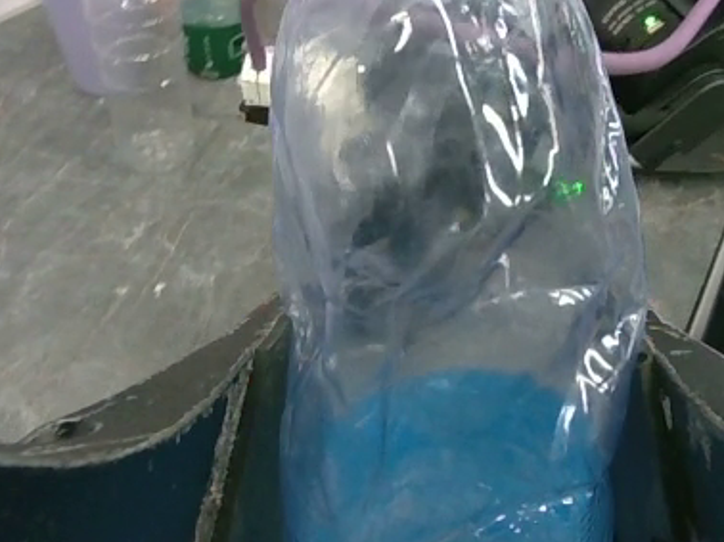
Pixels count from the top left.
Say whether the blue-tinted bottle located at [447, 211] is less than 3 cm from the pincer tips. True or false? False.
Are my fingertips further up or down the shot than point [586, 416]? Up.
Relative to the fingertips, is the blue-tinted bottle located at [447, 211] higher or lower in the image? Higher.
